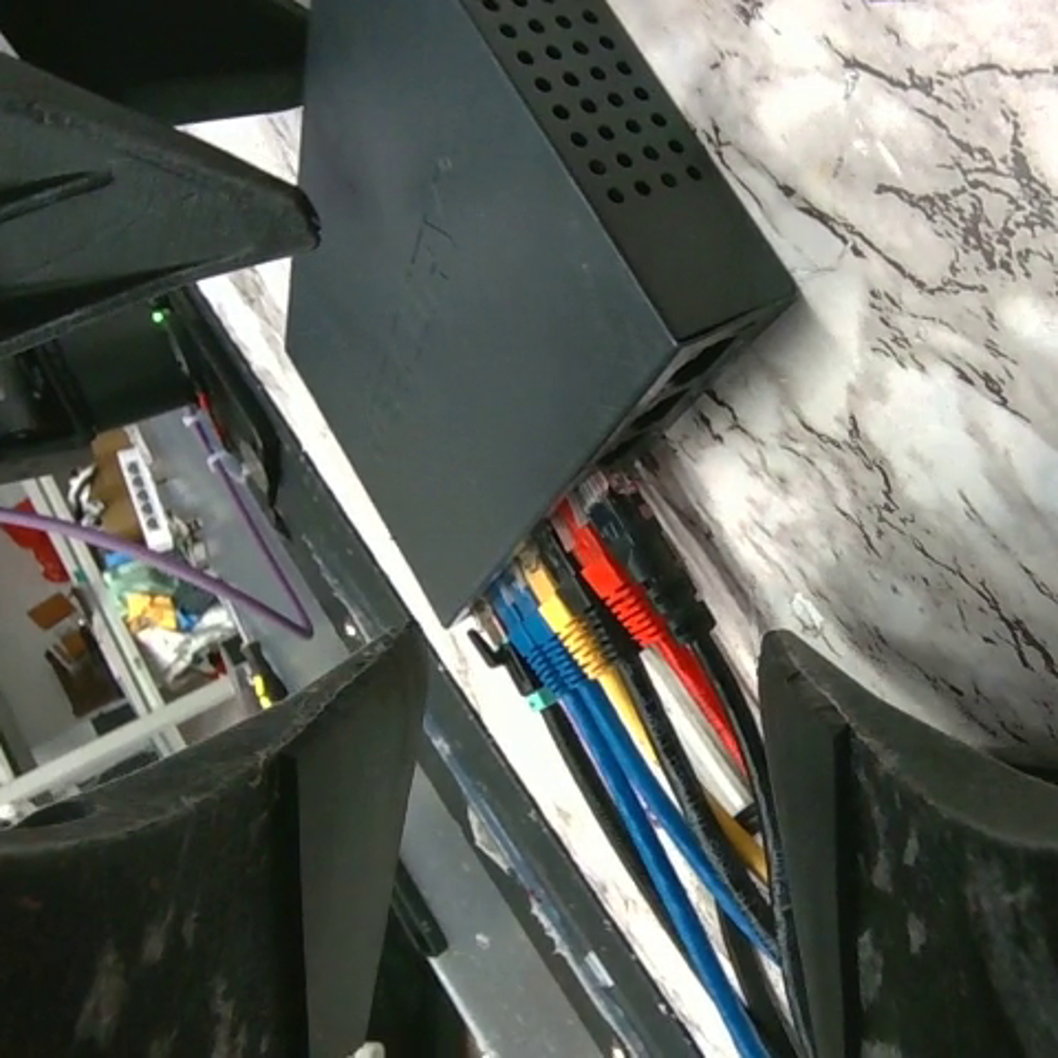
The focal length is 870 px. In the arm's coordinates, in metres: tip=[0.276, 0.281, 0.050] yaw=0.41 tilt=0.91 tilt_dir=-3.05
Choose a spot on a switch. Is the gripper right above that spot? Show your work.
Switch: at (486, 265)
Spot straight below the gripper: (743, 561)
Offset right in the image ≈ -0.038 m
Offset up in the image ≈ 0.055 m
Image right, in the arm's axes = (cos(yaw), sin(yaw)) = (cos(0.41), sin(0.41)) = (0.917, 0.399)
Image up, in the arm's axes = (-sin(yaw), cos(yaw)) = (-0.399, 0.917)
Move = offset right × image right + offset up × image up = -0.038 × (0.917, 0.399) + 0.055 × (-0.399, 0.917) = (-0.057, 0.035) m
Goal = tip + move = (0.276, 0.281) + (-0.057, 0.035) = (0.219, 0.316) m
Length of the move = √((-0.057)² + 0.035²) = 0.067 m
Lined up (within 0.02 m)? 0.067 ≥ 0.02, so no
